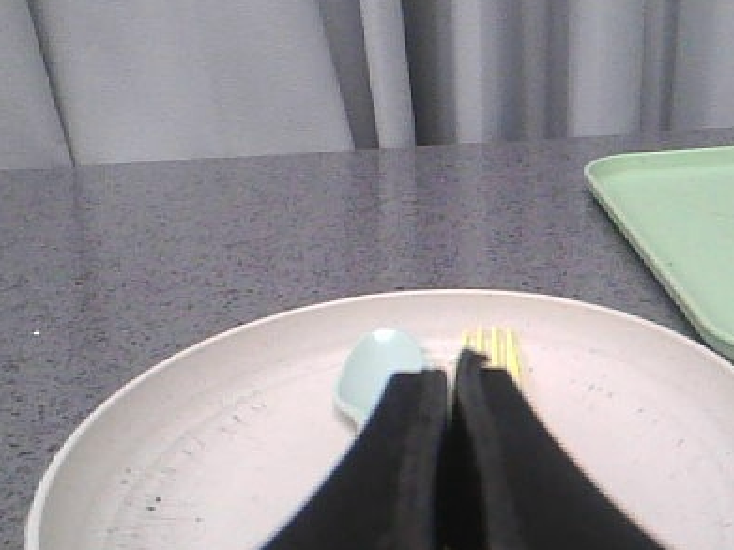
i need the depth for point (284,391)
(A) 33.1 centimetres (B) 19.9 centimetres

(A) 33.1 centimetres

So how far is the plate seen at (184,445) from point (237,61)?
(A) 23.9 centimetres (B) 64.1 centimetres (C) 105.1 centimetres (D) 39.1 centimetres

(D) 39.1 centimetres

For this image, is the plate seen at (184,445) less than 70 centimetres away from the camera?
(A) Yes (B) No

(A) Yes

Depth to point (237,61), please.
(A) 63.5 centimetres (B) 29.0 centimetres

(A) 63.5 centimetres

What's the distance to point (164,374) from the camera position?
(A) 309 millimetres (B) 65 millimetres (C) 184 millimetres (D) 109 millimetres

(A) 309 millimetres

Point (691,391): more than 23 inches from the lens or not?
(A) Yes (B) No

(B) No

